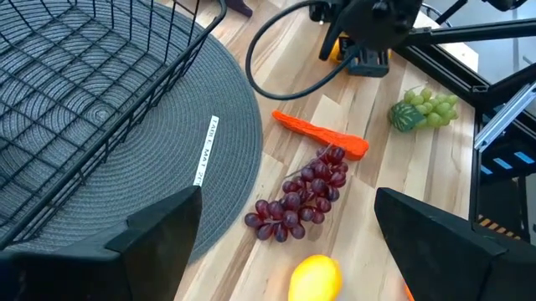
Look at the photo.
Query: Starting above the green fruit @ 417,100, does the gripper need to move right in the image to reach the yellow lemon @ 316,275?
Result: no
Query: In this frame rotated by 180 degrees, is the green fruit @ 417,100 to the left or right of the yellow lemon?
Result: left
